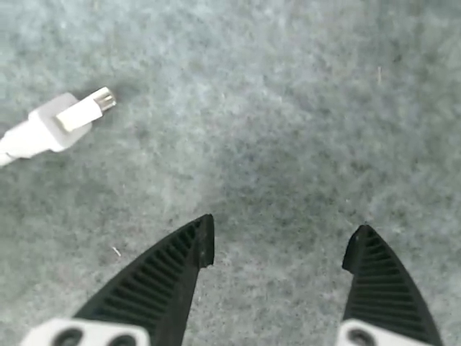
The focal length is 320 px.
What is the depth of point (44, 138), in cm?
10.2
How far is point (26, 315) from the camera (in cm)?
13.7
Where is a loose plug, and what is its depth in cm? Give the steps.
Location: (61, 122)
Edge pixels: (42, 105), (67, 148)
Apparent size = sqrt((67 - 42)^2 + (148 - 105)^2) = 50 px
Real size ≈ 1.6 cm
Depth = focal length * real size / apparent size = 320 * 1.6 / 50 = 10.2 cm
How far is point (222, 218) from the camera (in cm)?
13.1
